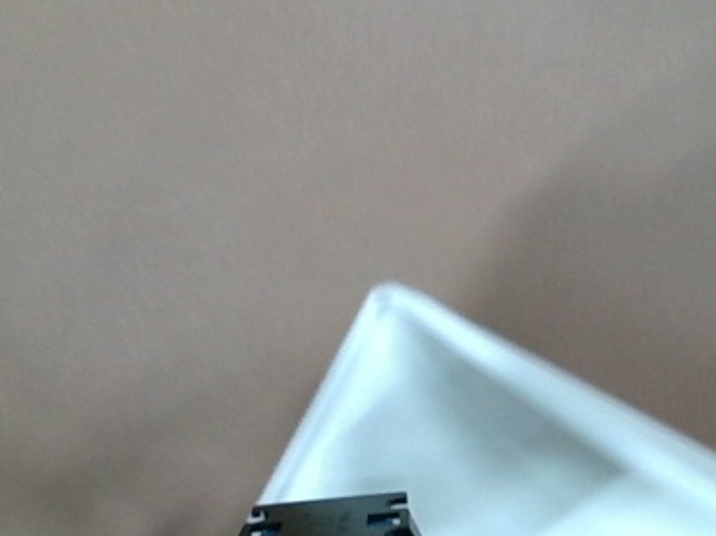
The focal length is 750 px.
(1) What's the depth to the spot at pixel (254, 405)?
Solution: roughly 27.2 centimetres
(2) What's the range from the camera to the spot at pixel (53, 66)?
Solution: roughly 25.9 centimetres
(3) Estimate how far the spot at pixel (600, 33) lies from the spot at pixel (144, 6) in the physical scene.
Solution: roughly 15.0 centimetres
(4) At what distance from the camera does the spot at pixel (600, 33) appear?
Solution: roughly 24.3 centimetres
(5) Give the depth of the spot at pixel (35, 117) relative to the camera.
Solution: roughly 26.2 centimetres
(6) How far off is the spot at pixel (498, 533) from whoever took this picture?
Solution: roughly 25.8 centimetres
